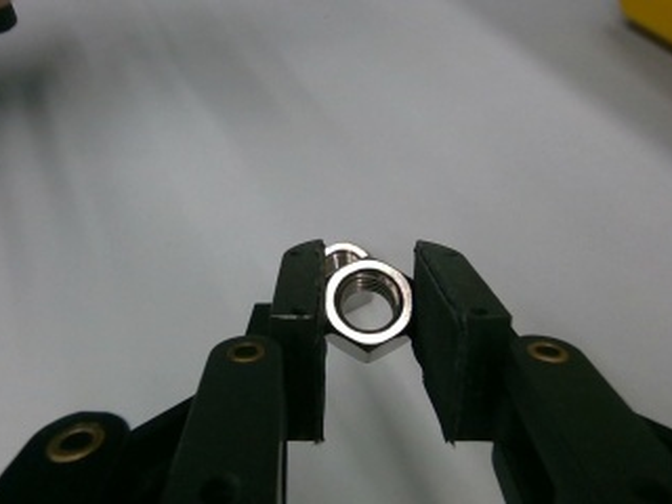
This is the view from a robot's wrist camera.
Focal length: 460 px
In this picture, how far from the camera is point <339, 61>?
Its depth is about 23.0 centimeters.
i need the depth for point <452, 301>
It's about 7.7 centimeters away.
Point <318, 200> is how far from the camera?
Around 18.4 centimeters.
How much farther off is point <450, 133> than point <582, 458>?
Point <450, 133> is 14.8 centimeters farther back.
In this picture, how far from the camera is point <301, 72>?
About 22.9 centimeters.
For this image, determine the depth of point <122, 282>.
It's roughly 17.2 centimeters from the lens.
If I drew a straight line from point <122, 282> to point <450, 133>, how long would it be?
My estimate is 14.7 centimeters.
